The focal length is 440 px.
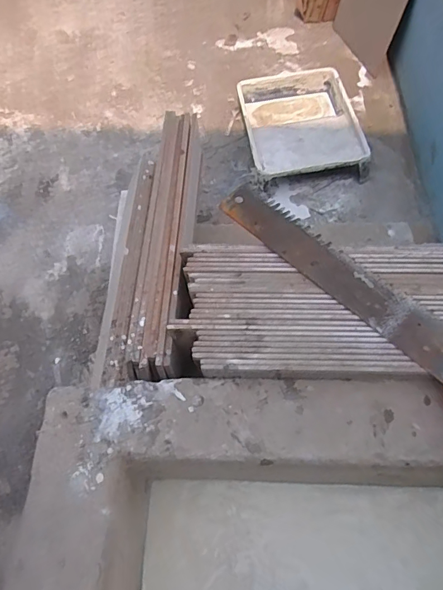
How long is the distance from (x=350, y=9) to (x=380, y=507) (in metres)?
1.36

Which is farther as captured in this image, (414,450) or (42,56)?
(42,56)

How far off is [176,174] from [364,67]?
0.87m

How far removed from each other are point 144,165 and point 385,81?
31.74 inches

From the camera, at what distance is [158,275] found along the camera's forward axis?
64.9 cm

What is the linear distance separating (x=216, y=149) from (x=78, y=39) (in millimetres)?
703

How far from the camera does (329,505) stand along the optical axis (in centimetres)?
69.0

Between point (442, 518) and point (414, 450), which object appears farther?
point (442, 518)

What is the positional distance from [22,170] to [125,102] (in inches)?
14.17

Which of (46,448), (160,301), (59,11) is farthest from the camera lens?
(59,11)

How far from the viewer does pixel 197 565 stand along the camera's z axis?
666 mm

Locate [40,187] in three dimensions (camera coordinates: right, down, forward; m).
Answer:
(-0.474, -0.283, 1.143)

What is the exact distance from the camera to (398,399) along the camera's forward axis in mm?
546

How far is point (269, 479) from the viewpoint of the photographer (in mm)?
701

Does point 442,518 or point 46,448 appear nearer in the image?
point 46,448

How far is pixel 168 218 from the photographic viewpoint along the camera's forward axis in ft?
2.31

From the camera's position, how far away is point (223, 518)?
0.69 m

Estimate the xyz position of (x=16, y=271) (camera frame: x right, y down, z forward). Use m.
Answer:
(-0.479, -0.054, 1.019)

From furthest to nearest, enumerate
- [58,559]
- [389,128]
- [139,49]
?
1. [139,49]
2. [389,128]
3. [58,559]

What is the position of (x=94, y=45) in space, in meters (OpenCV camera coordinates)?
(-0.415, -0.812, 1.419)

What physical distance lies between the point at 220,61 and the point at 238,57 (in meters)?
0.06

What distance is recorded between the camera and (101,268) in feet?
3.33

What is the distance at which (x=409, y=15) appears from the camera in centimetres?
112.7
